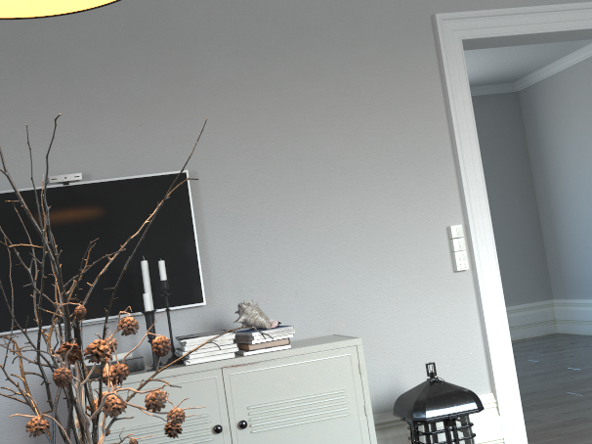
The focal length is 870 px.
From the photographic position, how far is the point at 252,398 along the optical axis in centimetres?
337

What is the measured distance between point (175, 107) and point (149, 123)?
5.5 inches

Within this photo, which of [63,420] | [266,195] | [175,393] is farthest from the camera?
[266,195]

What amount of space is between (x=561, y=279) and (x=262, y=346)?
6.47 meters

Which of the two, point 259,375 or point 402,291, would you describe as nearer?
point 259,375

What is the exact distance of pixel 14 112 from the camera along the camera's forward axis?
375 cm

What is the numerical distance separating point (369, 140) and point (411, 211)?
0.40 meters

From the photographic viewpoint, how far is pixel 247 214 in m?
3.96

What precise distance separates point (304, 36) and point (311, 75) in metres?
0.19

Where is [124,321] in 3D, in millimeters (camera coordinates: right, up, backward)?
(-248, -143, -1249)

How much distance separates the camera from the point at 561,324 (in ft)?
30.4

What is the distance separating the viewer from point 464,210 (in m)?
4.20

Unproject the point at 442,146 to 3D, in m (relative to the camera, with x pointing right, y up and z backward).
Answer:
(0.71, 0.37, -4.22)

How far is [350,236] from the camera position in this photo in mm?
4070

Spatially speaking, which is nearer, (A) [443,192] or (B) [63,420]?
(B) [63,420]

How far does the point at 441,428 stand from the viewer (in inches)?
140

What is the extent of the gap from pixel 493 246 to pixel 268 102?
4.25 feet

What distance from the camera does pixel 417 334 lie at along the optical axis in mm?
4107

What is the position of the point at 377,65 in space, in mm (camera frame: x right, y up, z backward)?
(394, 758, -4180)

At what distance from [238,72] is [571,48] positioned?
201 inches

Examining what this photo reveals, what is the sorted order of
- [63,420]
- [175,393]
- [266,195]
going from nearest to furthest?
[175,393] → [63,420] → [266,195]

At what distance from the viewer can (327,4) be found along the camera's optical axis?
4.14 metres
